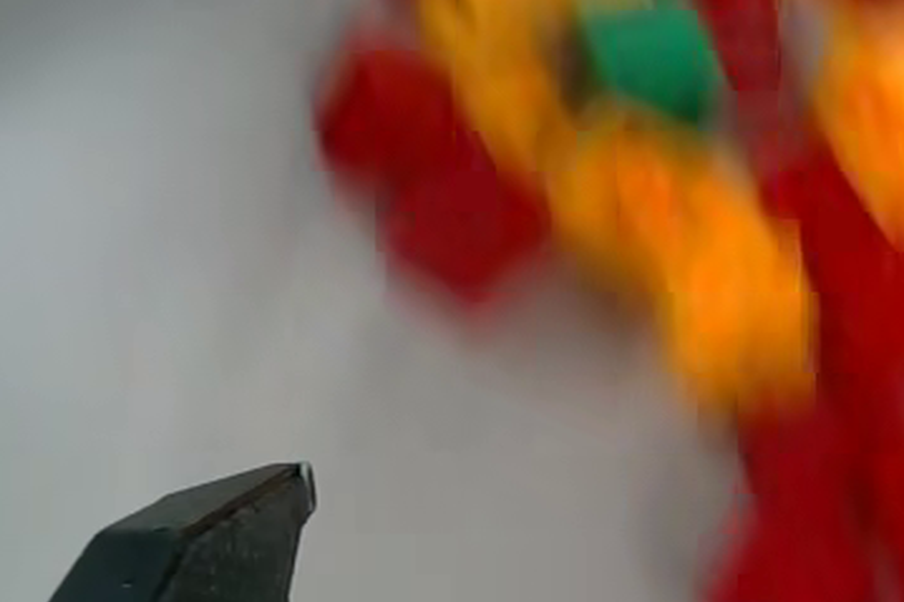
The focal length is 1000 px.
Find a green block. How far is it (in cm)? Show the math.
Pixel: (648, 54)
Endpoints: (582, 73), (714, 54)
Size in the image = sqrt((714 - 582)^2 + (73 - 54)^2) = 133 px
Physical size: about 3.1 cm
Depth = focal length * physical size / size in the image = 1000 * 3.1 / 133 = 23.3 cm
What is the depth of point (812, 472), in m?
0.19
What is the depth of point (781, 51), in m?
0.25
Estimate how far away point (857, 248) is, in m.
0.20
